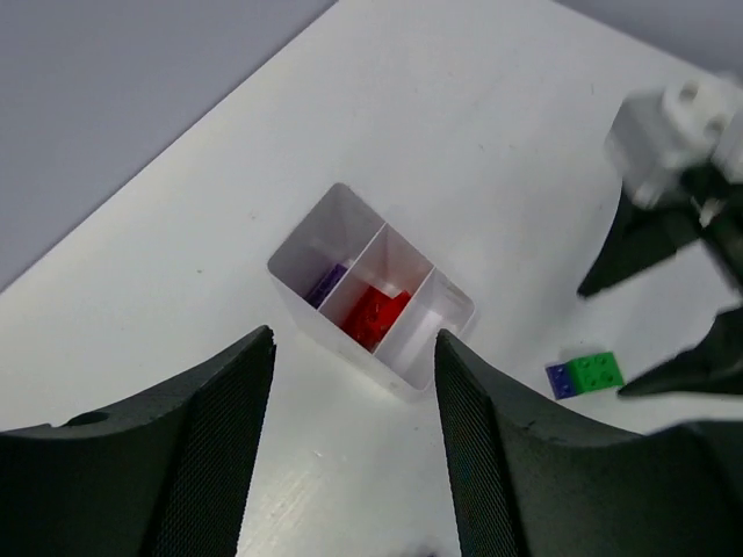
Question: Would an arrow drawn from the gripper pointing away from the green brick @ (594,371) aim to the left or right?
A. right
B. left
Answer: B. left

Question: In photo terms, if a rope tied to the green brick @ (594,371) is pulled leftwards, does the green brick @ (594,371) move toward the centre or away from the centre?
A. away from the centre
B. toward the centre
Answer: B. toward the centre

